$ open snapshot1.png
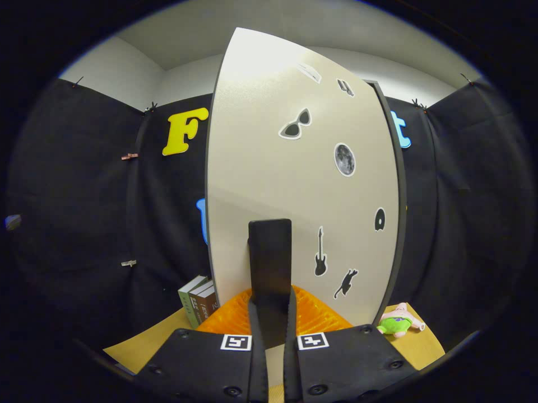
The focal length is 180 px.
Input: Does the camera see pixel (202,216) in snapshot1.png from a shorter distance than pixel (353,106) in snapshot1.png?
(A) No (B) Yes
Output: A
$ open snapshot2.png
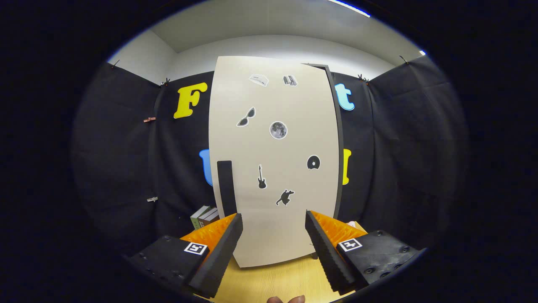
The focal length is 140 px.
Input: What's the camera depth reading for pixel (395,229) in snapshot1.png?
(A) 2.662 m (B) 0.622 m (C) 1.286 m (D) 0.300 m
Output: D
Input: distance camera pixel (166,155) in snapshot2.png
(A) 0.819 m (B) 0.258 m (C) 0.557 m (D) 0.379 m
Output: A
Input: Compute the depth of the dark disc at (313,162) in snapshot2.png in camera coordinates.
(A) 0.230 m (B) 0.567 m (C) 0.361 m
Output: C
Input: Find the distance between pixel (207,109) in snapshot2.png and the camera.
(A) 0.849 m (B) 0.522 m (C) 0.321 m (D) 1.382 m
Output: A
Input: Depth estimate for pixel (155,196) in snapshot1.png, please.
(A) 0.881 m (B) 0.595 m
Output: A
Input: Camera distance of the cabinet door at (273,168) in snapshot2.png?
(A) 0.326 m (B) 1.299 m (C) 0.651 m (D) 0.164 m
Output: A
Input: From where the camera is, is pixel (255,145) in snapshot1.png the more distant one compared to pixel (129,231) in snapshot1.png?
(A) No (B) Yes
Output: A
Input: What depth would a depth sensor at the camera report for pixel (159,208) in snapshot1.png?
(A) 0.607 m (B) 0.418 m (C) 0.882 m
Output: C
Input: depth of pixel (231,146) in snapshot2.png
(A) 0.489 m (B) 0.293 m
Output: B
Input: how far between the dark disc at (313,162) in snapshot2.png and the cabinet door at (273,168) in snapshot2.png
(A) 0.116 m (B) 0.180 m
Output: A
